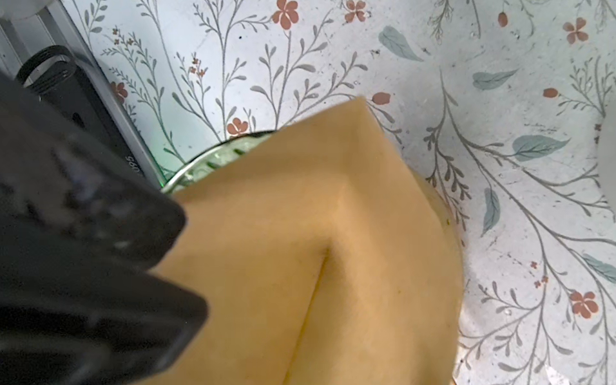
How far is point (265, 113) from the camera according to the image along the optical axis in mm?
294

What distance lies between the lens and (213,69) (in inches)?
12.10

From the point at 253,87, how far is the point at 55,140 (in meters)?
0.234

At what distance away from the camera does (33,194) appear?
0.074m

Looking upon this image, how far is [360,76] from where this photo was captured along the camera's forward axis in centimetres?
26.9

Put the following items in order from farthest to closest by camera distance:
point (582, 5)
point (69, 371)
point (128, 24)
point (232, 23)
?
point (128, 24) > point (232, 23) > point (582, 5) > point (69, 371)

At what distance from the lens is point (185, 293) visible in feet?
0.241

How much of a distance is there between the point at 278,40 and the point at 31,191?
0.235 metres

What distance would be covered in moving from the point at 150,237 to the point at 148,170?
0.252 metres

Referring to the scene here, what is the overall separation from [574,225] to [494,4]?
131 mm

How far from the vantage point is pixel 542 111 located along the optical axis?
0.227 meters

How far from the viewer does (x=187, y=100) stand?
315 mm

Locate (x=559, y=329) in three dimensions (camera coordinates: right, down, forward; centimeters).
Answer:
(14.4, 7.5, 22.6)

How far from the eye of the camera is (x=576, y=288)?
0.726 feet

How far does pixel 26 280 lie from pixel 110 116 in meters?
0.308

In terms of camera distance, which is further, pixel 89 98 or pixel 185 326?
pixel 89 98

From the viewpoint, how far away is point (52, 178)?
0.073 meters

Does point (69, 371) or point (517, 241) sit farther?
point (517, 241)

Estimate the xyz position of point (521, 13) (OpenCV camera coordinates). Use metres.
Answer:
(0.124, -0.099, 0.230)

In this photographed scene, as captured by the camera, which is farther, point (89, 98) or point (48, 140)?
point (89, 98)

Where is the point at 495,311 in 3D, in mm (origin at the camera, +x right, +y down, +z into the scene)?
(111, 66, 239)

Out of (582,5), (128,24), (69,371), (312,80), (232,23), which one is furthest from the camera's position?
(128,24)

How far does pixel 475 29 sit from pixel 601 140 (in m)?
0.094
